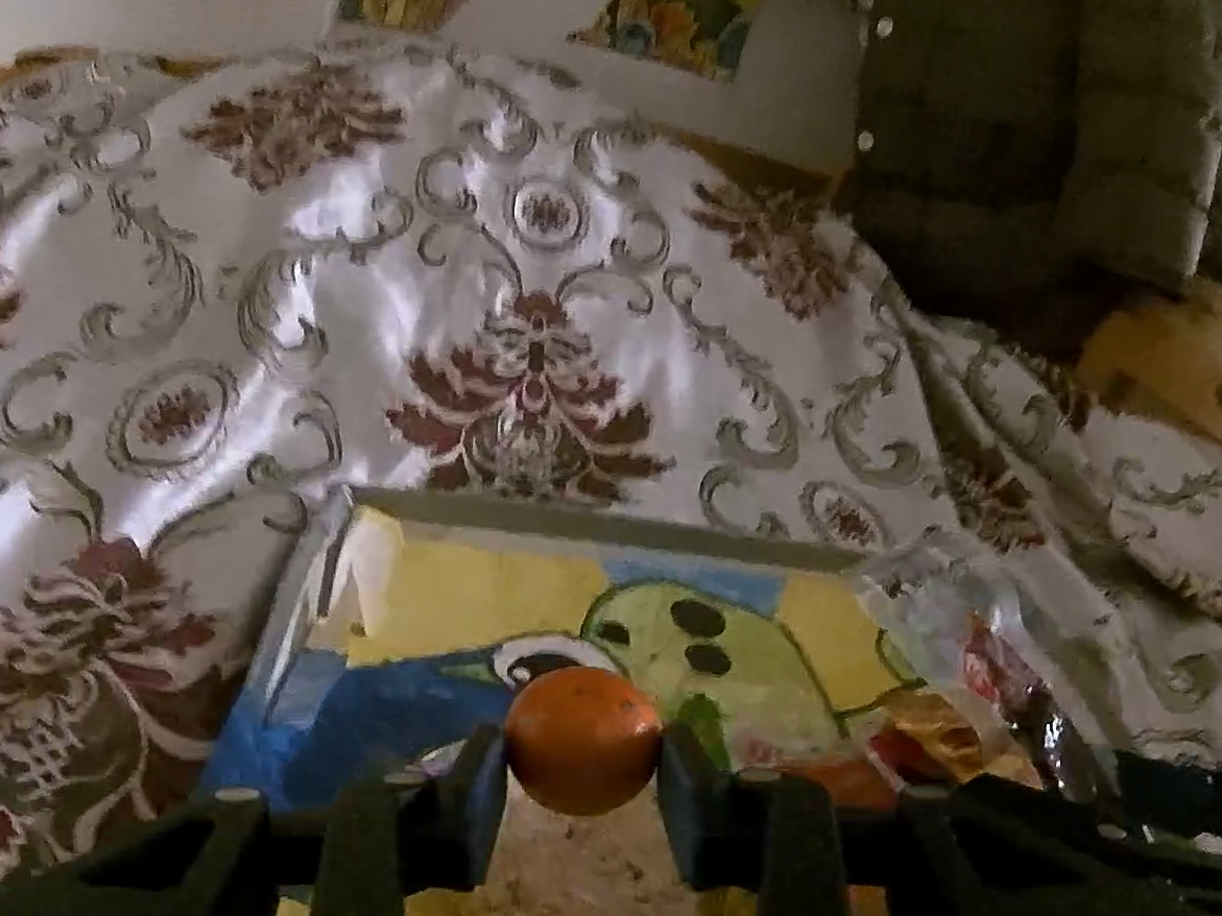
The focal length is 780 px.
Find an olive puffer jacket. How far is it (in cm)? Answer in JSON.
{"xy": [1073, 138], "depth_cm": 55.5}
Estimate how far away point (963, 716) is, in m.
0.181
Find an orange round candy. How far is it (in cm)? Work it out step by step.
Location: (580, 730)
Endpoints: (583, 667), (583, 816)
Span in pixels = 816 − 667 = 149 px
Physical span ≈ 3.0 cm
Distance from the camera = focal length × physical span ÷ span in pixels = 780 × 3.0 ÷ 149 = 15.7 cm
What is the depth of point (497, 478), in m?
0.421
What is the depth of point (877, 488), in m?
0.489
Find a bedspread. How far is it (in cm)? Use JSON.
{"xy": [58, 378], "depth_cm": 31.9}
